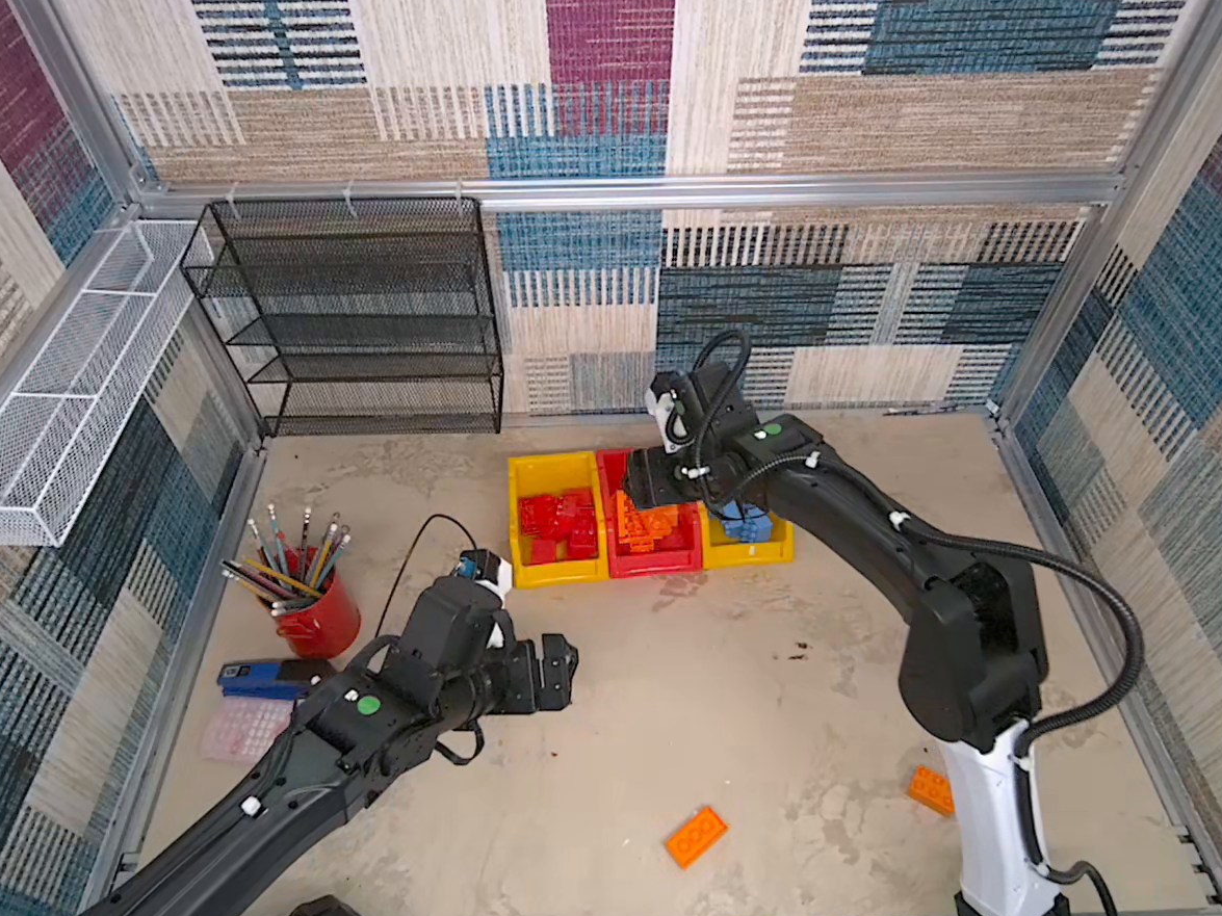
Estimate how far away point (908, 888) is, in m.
0.809
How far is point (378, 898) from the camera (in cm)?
81.2
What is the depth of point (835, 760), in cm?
89.7
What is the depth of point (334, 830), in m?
0.517
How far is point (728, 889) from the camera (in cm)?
81.0
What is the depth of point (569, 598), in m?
1.031
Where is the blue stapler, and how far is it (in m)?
(252, 680), 0.924 m
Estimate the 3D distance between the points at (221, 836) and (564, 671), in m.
0.307
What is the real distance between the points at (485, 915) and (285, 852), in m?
0.385
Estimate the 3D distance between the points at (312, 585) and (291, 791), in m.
0.480
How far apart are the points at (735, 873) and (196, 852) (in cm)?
55.4
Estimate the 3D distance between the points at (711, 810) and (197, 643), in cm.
68.7
